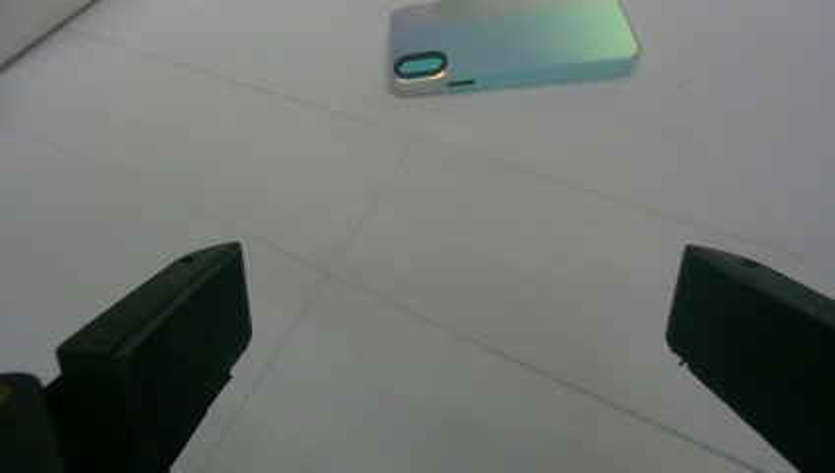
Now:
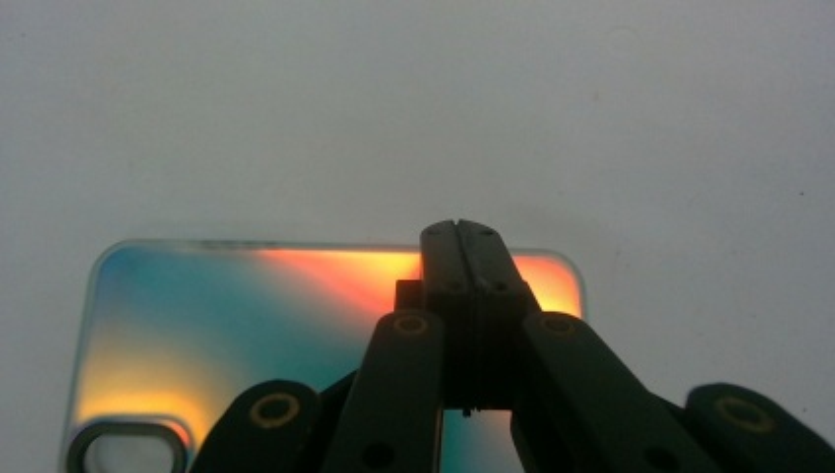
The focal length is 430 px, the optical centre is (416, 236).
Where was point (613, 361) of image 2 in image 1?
on the gripper
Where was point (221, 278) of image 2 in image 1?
[445, 22]
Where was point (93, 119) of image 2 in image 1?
out of view
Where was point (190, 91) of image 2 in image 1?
out of view
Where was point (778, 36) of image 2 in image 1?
out of view
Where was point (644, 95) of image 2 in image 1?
out of view
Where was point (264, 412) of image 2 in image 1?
on the gripper
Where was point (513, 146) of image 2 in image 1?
out of view
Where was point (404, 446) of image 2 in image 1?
on the gripper
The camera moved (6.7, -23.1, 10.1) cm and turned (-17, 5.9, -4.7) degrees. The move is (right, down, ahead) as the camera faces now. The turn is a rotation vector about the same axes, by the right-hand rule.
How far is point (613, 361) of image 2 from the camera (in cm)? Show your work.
In image 1: it moves with the camera, so can't triangulate
Depth by eye ≈ 6.2 cm
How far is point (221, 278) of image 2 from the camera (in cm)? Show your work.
In image 1: (445, 22)
Lens distortion: small
Without the rotation = (445, 22) rotated by (17, -5.9, 4.7) degrees = (429, -168)
Disparity in y = -168 - 278 = -446 px
Pixels from centre = -168 - 236 = -404 px
Depth = (focal length × move down - pixels from centre × move ahead) / disparity = (430 × (-23.1) - (-404) × 10.1) / (-446) = (-9933 - (-4080.4)) / (-446) = -5852.6 / (-446) = 13.1 cm
